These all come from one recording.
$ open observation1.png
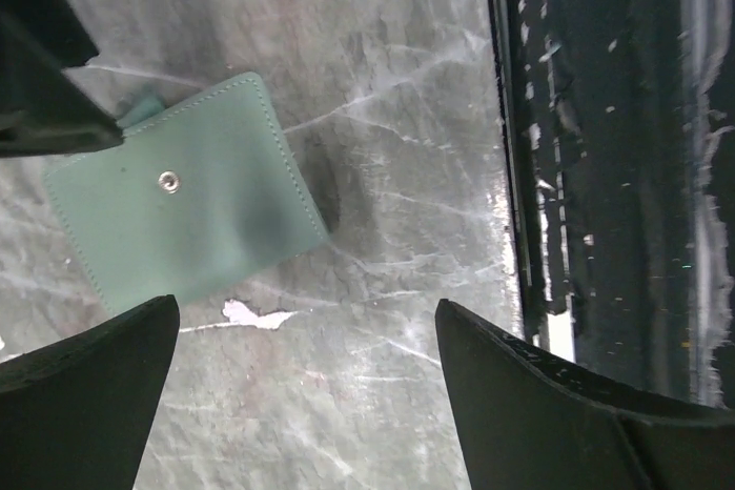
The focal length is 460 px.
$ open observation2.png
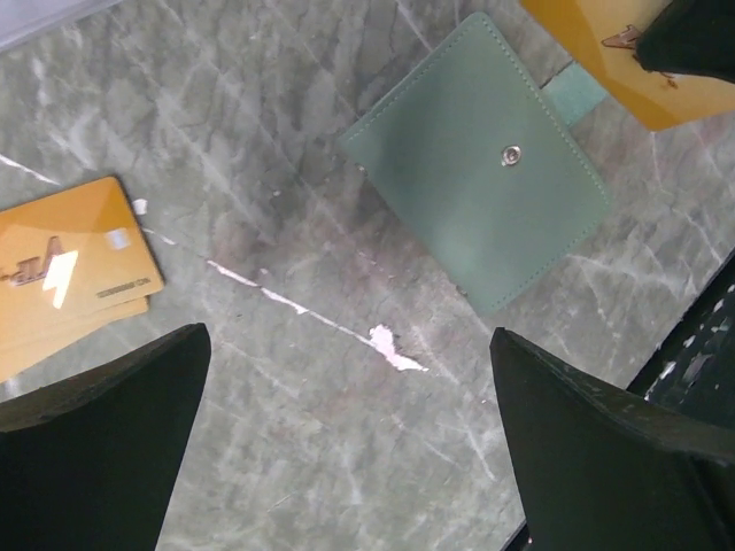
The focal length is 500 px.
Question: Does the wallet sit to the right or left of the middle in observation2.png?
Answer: right

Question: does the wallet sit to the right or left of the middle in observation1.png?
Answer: left

